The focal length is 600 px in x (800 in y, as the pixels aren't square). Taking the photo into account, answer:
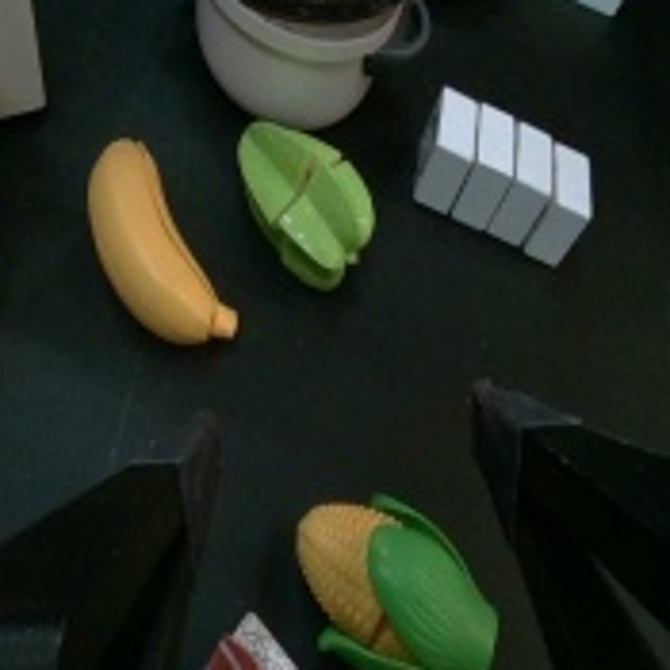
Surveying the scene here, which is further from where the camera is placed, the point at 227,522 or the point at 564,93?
the point at 564,93

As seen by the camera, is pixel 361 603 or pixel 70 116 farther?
pixel 70 116

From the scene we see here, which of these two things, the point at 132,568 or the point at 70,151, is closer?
the point at 132,568

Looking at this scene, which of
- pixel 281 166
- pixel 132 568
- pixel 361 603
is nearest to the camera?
pixel 132 568

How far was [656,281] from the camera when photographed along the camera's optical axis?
418 millimetres

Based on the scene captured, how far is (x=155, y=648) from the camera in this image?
0.086 meters

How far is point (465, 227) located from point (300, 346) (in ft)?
0.445

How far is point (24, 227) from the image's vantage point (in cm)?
31.4

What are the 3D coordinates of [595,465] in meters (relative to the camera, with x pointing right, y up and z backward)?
(0.031, -0.012, -0.071)

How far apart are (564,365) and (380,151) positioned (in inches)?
6.14

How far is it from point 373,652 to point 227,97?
0.265 metres

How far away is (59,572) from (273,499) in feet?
0.755

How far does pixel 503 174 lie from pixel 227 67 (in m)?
0.172

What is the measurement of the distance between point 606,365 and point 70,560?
1.211 feet

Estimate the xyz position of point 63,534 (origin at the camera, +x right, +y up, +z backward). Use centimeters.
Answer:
(-3.4, -1.9, -7.5)

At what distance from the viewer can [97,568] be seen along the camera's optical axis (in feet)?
0.225

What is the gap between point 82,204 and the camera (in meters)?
0.328

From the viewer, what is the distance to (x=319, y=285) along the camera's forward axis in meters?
0.335

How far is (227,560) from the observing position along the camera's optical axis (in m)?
0.278

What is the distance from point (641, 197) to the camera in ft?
1.474

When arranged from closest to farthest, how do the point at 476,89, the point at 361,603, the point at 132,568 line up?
1. the point at 132,568
2. the point at 361,603
3. the point at 476,89

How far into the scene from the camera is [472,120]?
0.374 metres

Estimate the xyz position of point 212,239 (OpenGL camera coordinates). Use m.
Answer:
(-0.069, 0.041, -0.340)
